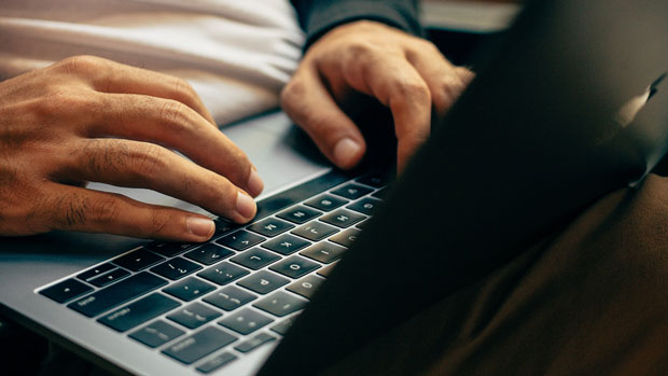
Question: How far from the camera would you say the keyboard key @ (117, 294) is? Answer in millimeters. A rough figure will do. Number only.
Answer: 362

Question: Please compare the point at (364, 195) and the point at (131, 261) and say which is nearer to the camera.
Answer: point at (131, 261)

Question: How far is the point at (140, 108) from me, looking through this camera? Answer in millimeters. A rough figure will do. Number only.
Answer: 414

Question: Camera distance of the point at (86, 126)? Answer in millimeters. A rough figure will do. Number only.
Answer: 411

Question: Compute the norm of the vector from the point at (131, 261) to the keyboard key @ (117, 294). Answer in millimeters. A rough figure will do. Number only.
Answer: 28

